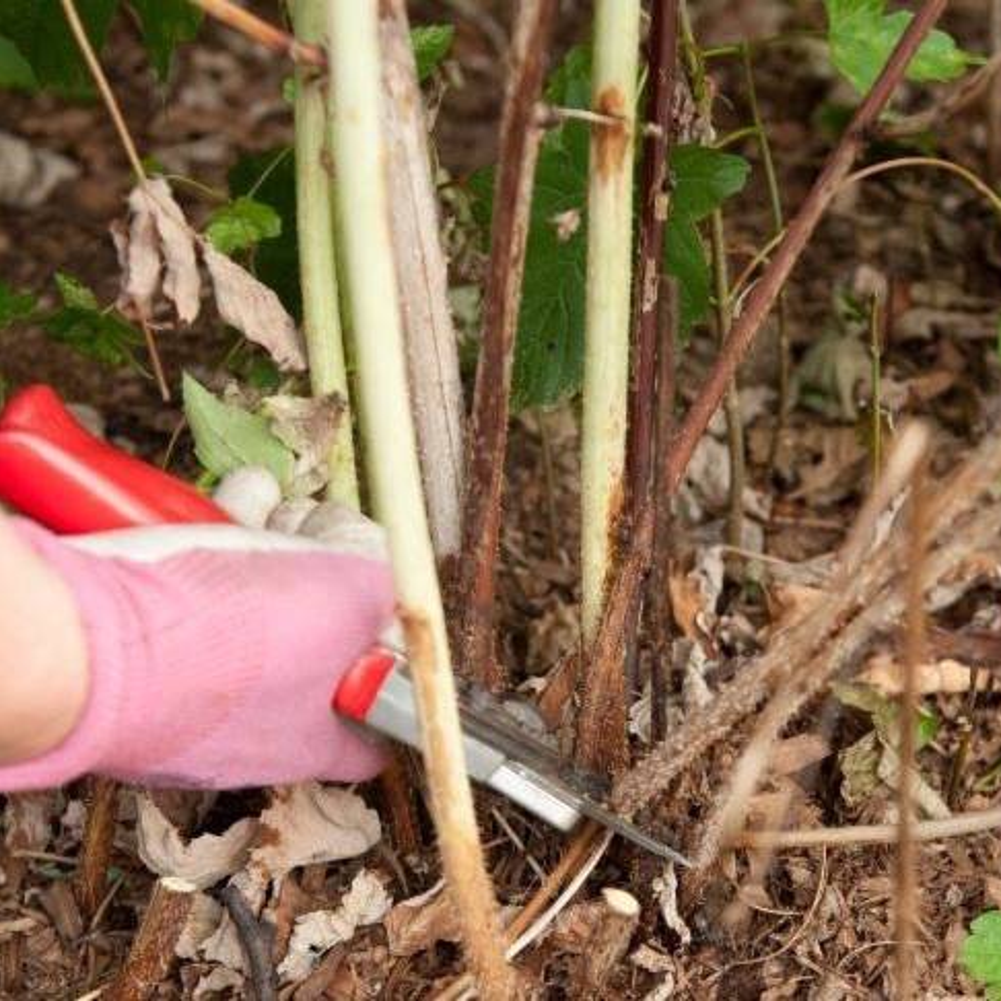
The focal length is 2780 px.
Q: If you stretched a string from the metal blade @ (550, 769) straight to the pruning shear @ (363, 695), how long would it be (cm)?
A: 6.7
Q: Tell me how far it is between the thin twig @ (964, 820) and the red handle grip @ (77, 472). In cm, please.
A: 28.0
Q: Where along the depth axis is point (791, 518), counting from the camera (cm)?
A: 101.8
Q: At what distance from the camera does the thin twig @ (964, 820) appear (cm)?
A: 81.4
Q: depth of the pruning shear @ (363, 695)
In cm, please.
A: 72.5
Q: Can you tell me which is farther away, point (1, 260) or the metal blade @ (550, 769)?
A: point (1, 260)
